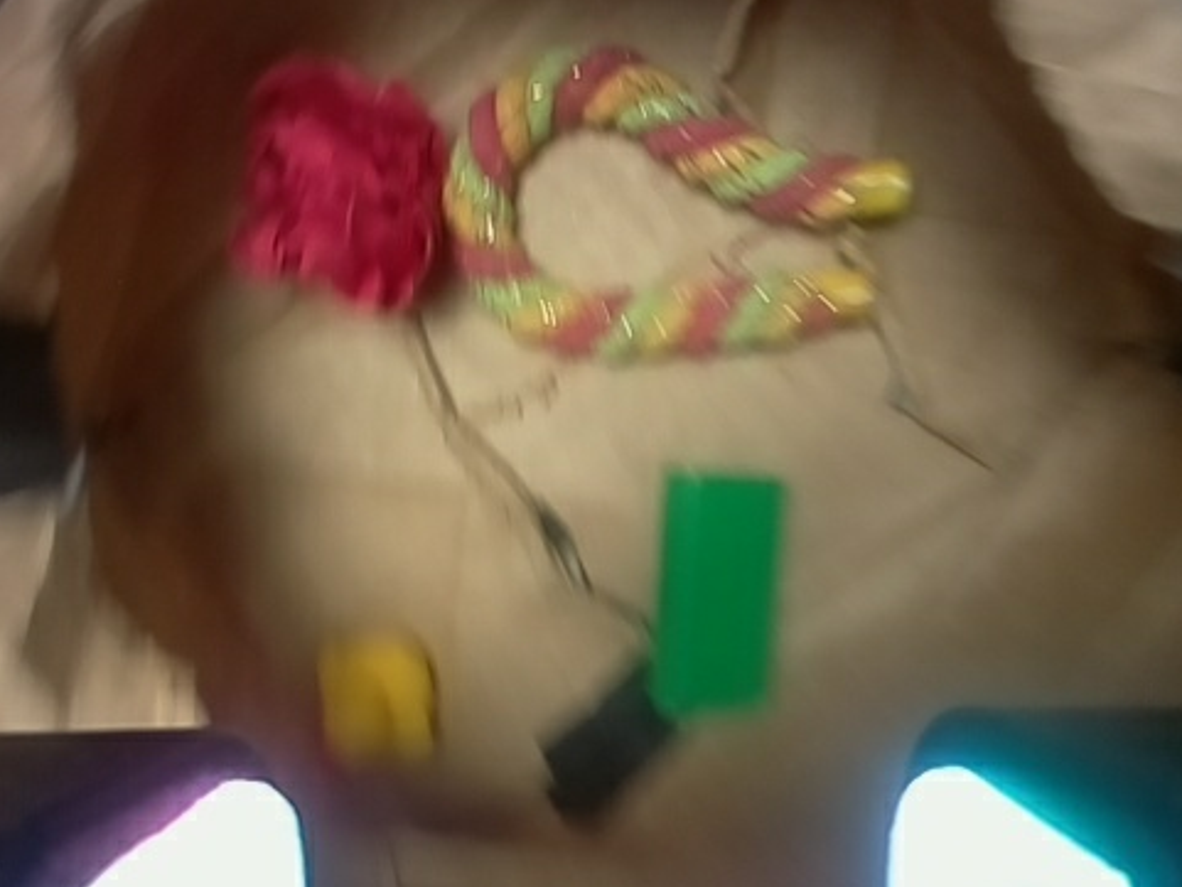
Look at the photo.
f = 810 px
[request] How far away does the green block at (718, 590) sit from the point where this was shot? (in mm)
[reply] 210mm
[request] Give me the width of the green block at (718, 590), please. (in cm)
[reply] 3.1cm
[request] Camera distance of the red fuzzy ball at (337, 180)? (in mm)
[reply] 172mm
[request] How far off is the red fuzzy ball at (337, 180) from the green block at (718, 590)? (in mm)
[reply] 133mm
